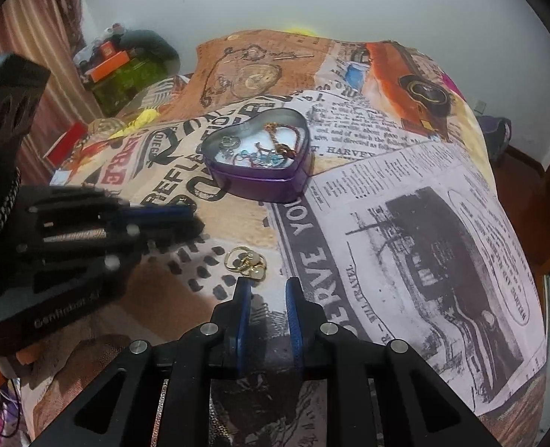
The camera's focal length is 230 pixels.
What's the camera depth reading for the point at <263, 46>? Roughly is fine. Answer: Roughly 19 in from the viewpoint.
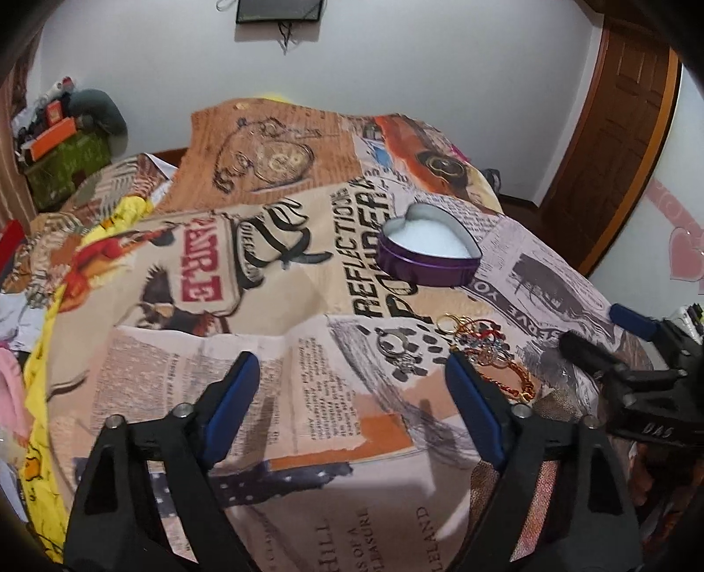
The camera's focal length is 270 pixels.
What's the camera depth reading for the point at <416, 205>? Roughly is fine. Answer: Roughly 11 in from the viewpoint.
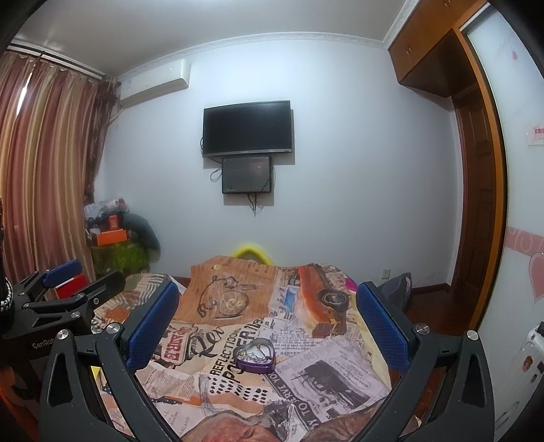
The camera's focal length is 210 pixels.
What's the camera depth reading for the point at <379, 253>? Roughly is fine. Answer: Roughly 64 in from the viewpoint.
